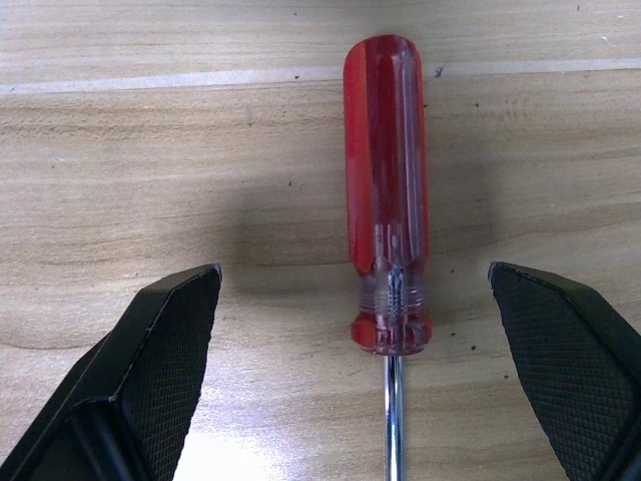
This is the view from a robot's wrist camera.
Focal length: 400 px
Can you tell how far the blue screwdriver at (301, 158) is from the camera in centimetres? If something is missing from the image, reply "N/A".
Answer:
N/A
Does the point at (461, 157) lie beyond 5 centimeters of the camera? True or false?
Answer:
true
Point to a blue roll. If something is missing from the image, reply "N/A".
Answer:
N/A
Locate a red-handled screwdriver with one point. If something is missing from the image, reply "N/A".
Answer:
(390, 229)
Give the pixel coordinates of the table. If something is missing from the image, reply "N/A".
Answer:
(150, 150)
